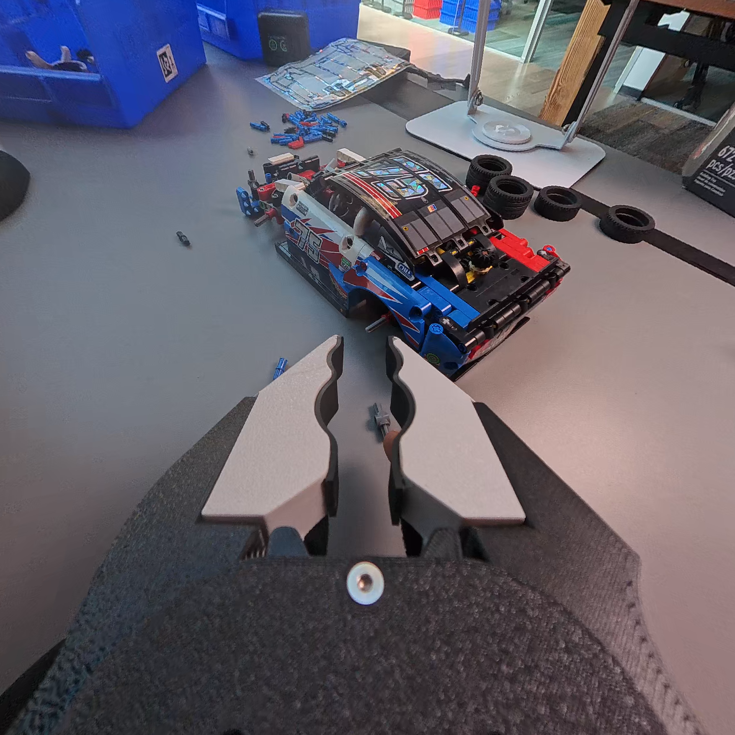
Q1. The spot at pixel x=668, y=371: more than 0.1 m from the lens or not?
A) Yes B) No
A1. A)

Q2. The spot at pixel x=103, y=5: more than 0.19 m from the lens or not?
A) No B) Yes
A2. B)

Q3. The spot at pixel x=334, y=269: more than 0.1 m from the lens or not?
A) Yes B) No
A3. A)

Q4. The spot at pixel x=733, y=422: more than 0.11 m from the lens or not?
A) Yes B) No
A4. A)

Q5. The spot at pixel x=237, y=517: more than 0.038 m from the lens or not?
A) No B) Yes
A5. B)

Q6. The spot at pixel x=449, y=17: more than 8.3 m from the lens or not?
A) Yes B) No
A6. B)

